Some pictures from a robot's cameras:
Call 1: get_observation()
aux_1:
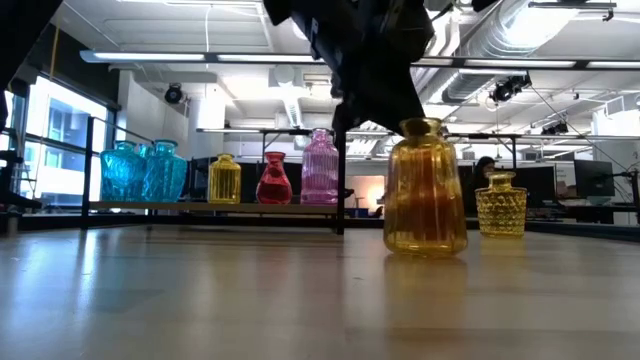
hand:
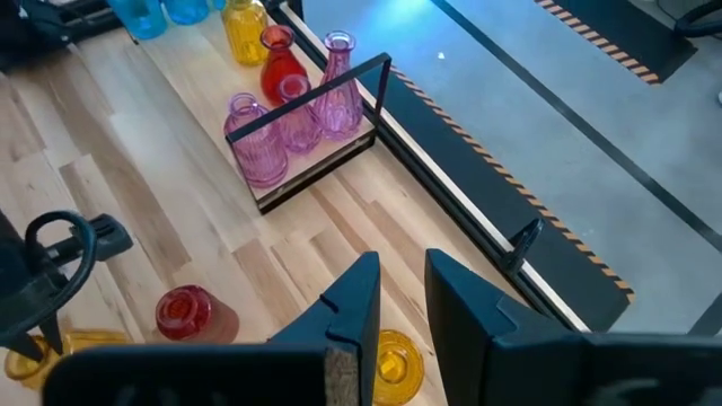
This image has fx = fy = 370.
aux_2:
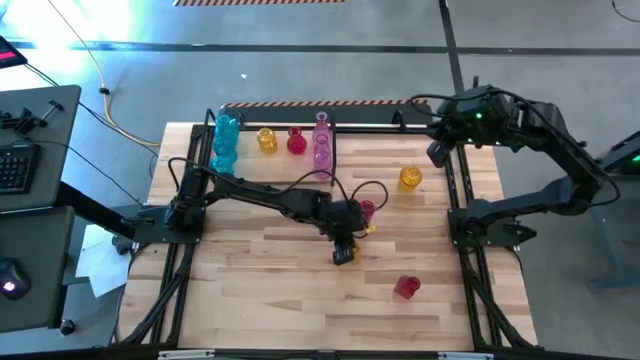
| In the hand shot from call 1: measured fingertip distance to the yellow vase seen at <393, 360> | 28.8 cm. |
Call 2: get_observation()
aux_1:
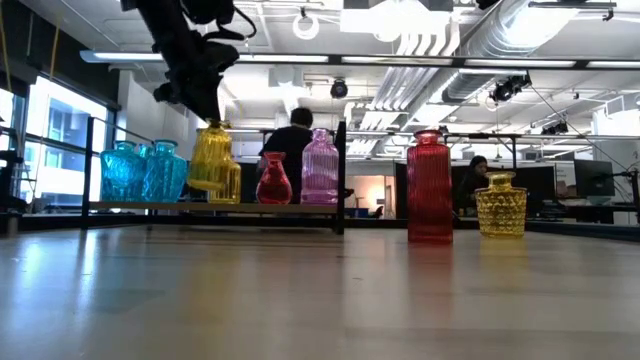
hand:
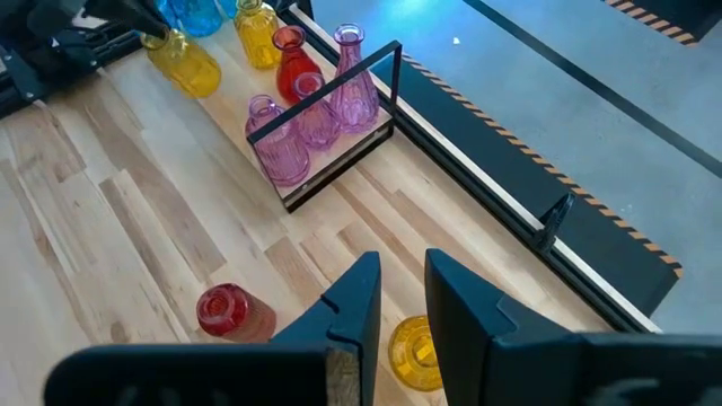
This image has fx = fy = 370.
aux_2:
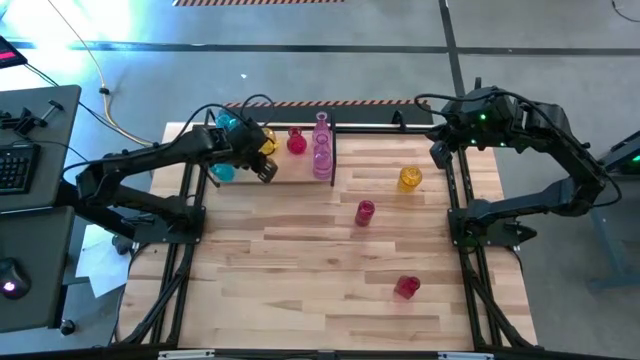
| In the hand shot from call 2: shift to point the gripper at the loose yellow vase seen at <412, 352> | Right by 3.2 cm, down by 21.5 cm. |
